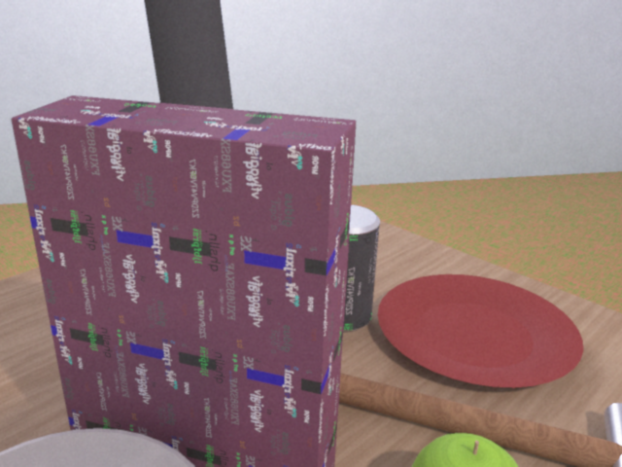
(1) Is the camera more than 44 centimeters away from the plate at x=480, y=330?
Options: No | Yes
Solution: Yes
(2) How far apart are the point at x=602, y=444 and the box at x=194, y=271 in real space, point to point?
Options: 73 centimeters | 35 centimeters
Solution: 35 centimeters
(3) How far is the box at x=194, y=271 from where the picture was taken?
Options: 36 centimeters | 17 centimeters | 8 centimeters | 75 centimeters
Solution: 36 centimeters
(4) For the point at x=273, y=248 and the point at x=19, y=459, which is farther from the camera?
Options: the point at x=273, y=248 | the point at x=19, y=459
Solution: the point at x=19, y=459
